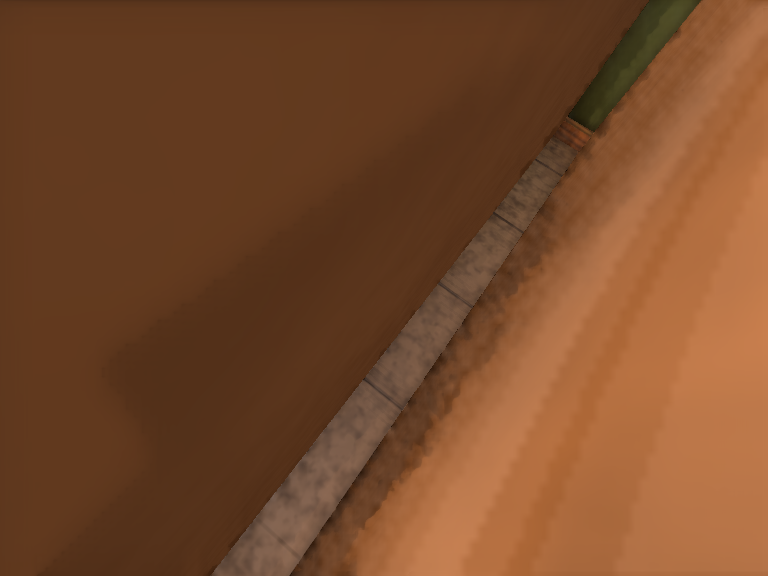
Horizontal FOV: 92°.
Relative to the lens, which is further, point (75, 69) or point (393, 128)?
point (393, 128)

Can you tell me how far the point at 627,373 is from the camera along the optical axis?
189mm

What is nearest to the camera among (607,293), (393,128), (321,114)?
(321,114)

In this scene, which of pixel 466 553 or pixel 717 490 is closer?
pixel 717 490

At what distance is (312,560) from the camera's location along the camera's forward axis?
2.387ft

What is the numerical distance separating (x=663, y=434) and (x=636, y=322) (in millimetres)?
92

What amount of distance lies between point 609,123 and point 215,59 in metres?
1.621

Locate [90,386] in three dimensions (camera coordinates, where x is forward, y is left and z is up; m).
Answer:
(0.088, 0.070, -0.023)

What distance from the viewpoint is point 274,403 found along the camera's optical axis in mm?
275

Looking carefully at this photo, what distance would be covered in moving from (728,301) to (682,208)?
140 mm

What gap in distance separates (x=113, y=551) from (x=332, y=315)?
6.36 inches

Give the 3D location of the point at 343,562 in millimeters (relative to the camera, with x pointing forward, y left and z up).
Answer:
(477, 52, -351)

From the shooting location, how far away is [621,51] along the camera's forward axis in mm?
1559

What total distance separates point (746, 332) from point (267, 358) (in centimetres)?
20.2

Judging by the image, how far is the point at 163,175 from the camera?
0.225ft

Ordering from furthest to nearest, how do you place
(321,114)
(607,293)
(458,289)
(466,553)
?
(458,289)
(607,293)
(466,553)
(321,114)

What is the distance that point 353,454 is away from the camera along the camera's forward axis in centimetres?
105.0

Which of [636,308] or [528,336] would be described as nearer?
[636,308]

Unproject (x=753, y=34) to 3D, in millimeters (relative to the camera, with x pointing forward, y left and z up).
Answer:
(403, -399, 274)

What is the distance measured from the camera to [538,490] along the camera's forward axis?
19.0cm

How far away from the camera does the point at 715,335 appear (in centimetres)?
15.1

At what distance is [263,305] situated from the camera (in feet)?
0.475

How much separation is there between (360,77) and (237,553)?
1.121 metres
